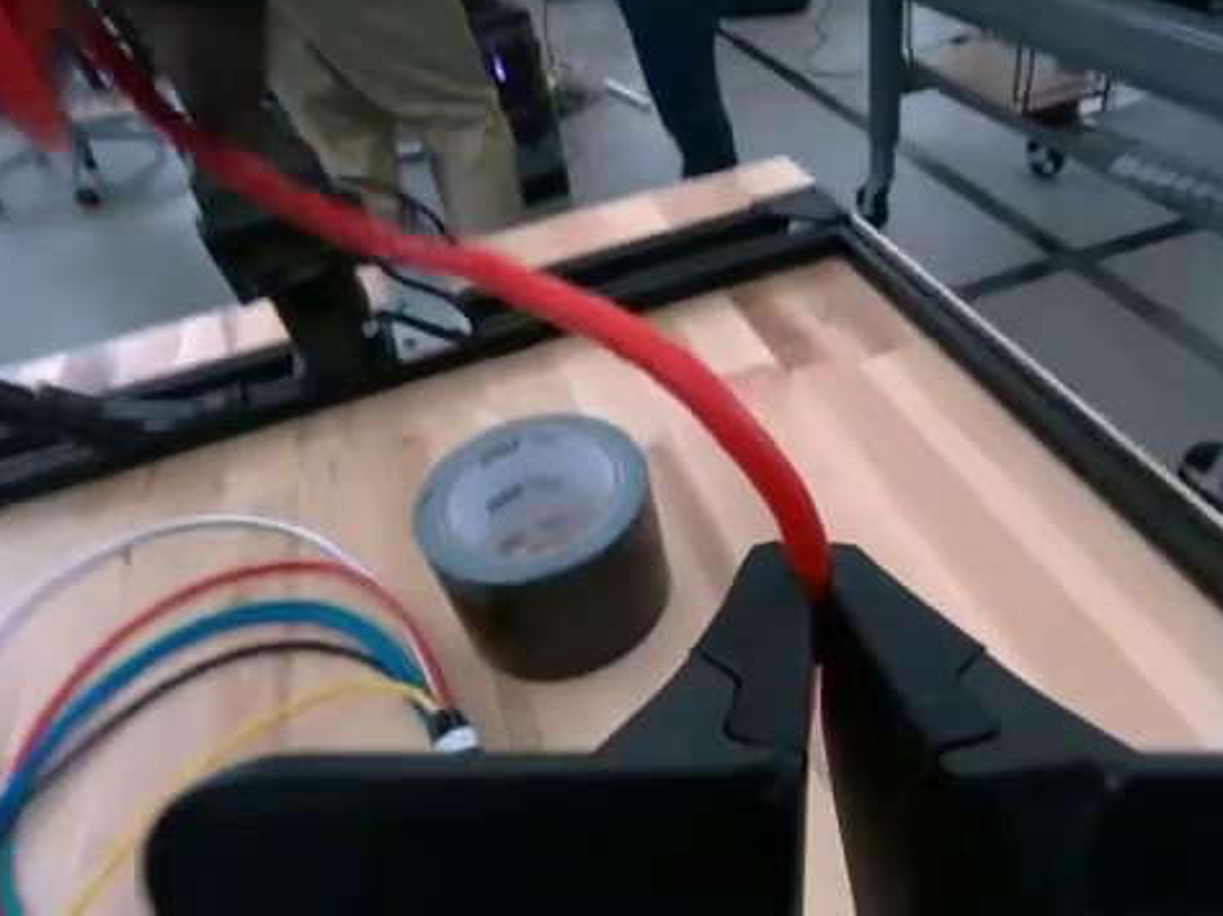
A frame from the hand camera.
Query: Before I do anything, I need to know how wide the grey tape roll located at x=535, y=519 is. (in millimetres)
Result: Maybe 96mm.
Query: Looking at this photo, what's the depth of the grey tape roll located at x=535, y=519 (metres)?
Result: It's about 0.406m away.
